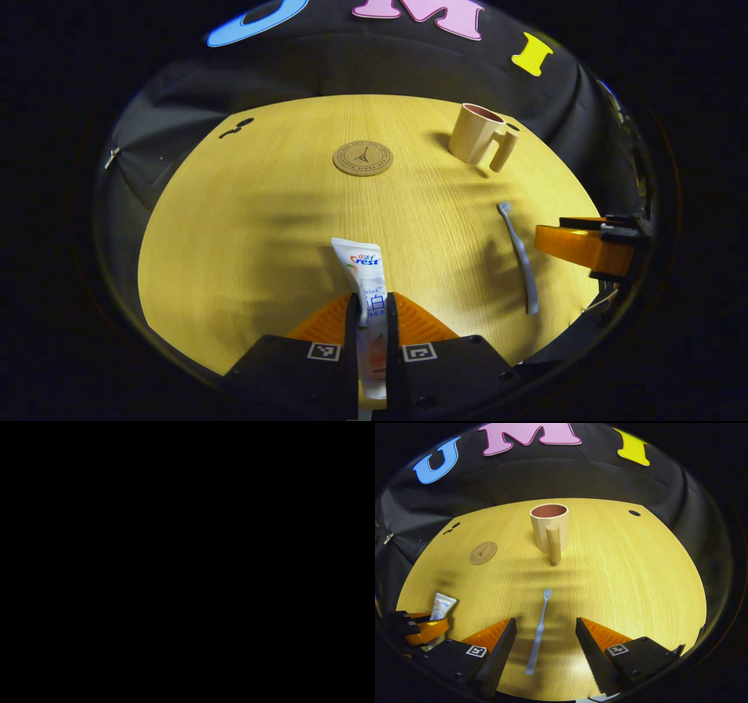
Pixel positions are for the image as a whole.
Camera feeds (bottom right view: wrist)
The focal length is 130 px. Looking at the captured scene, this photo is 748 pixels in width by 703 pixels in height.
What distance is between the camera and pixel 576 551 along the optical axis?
0.282 metres

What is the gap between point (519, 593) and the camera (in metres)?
0.215

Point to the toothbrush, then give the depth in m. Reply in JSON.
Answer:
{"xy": [538, 633], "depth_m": 0.166}

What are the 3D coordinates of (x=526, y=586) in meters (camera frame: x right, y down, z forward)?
(-0.066, 0.051, 0.226)

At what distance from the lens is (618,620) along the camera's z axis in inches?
6.93

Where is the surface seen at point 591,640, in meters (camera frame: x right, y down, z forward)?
(0.031, 0.079, 0.091)

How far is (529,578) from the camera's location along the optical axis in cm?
23.8

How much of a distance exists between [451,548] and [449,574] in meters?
0.151

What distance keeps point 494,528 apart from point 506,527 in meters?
0.049

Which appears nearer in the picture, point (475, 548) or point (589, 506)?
point (475, 548)

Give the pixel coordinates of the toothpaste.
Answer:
(440, 609)

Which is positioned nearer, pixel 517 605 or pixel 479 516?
pixel 517 605

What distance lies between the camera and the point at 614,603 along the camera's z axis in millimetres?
198

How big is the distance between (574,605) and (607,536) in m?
0.223

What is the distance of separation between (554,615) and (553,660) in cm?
9.0

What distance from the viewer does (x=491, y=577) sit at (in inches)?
9.46

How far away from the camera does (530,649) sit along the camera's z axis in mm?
146

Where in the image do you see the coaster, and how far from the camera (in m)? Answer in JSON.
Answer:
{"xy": [483, 552], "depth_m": 0.292}

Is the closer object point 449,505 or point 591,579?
point 591,579

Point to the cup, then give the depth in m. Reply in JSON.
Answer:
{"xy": [549, 527], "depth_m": 0.190}

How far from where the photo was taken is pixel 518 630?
0.550 feet
